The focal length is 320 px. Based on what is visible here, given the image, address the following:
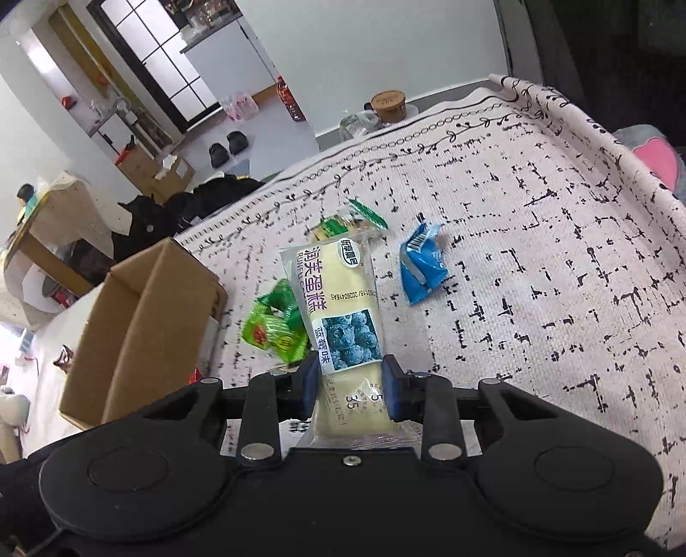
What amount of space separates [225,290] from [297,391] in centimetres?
26.8

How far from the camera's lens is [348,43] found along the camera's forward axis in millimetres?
961

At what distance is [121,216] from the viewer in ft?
3.01

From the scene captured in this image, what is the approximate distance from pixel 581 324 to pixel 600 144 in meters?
0.15

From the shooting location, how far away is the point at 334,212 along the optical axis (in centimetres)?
32.3

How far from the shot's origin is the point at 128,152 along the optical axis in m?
1.46

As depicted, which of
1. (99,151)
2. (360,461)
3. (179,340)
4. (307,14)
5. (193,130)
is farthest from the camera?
(193,130)

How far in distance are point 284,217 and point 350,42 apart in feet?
3.36

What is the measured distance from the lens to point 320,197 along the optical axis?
1.155ft

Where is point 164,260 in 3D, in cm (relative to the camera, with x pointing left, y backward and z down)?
(17.3, -25.8, -2.0)

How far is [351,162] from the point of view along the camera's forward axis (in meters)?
0.35

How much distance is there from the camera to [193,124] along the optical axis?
2.61 meters

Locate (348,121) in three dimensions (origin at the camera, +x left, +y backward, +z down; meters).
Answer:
(0.017, -1.093, -0.601)

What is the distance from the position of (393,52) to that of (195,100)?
2337 millimetres

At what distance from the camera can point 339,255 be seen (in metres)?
0.14

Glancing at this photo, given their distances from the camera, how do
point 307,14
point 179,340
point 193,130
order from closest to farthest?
1. point 179,340
2. point 307,14
3. point 193,130

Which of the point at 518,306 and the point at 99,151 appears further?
the point at 99,151

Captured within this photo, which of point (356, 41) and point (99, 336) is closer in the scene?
point (99, 336)

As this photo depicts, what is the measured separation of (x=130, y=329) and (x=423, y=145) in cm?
33.8

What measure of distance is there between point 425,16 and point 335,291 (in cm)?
126.8

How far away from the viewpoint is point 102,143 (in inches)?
69.90

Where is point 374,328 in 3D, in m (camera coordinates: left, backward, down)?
(-0.009, -0.128, 0.019)

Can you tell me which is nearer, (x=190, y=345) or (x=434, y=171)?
(x=190, y=345)
